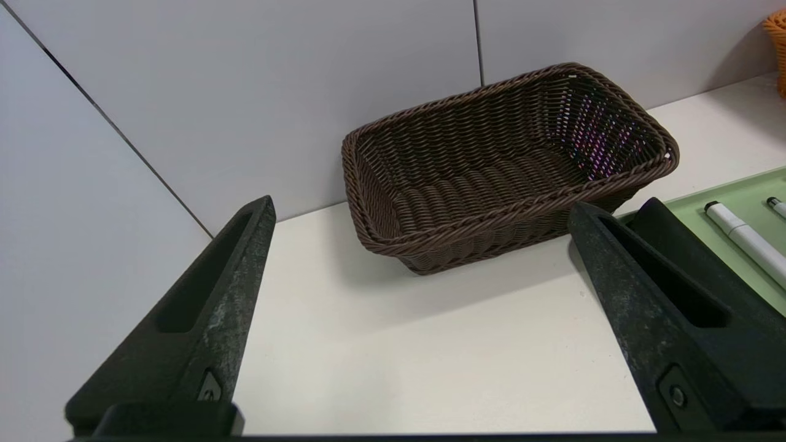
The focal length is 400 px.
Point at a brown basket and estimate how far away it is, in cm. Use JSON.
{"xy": [504, 166], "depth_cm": 50.6}
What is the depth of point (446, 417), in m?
0.34
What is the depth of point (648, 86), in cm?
50.2
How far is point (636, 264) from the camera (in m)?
0.09
